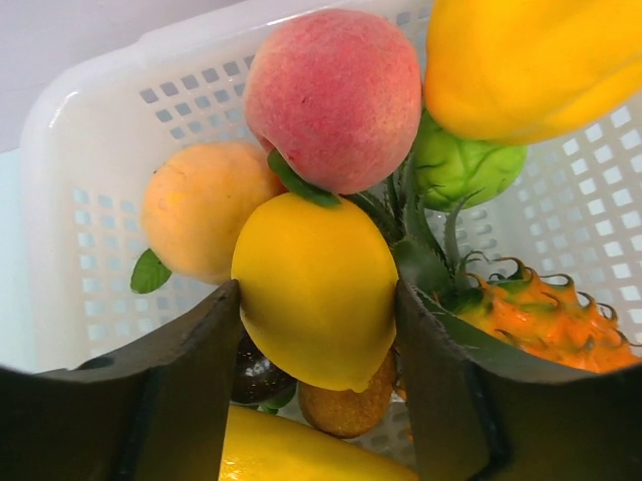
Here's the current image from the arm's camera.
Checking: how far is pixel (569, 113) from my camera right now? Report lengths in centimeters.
About 14.0 centimeters.
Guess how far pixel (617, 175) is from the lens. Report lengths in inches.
Roughly 6.6 inches from the viewpoint.
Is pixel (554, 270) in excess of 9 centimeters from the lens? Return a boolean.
True
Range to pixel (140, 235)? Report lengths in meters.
0.202 meters from the camera.
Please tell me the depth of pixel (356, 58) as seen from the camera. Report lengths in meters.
0.134 meters or so.
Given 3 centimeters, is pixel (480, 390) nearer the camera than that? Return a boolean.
False
